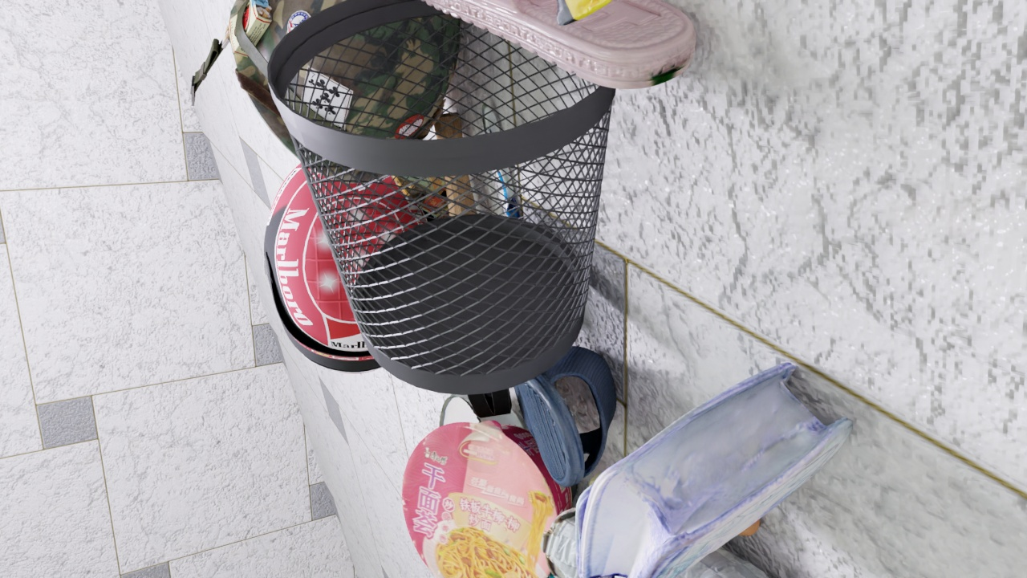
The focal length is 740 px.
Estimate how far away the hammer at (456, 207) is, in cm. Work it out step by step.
Edges: (439, 116), (493, 417)
Real span across the view ≈ 30.6 cm
Span in the image = √((493 - 439)² + (417 - 116)²) = 306 px
Depth = focal length · real span / span in the image = 740 · 30.6 / 306 = 74.0 cm
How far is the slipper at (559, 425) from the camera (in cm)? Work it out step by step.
Edges: (524, 382), (577, 484)
Real span across the view ≈ 10.3 cm
Span in the image = √((577 - 524)² + (484 - 382)²) = 115 px
Depth = focal length · real span / span in the image = 740 · 10.3 / 115 = 66.3 cm
